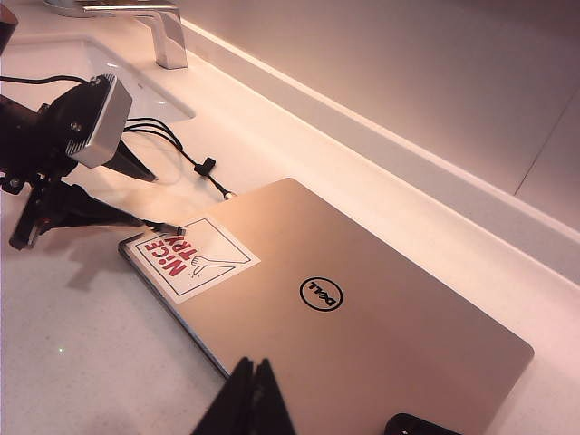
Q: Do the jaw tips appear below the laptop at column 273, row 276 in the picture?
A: yes
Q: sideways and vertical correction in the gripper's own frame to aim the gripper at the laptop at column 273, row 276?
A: left by 17mm; down by 170mm
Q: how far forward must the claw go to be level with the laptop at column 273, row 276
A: 238mm
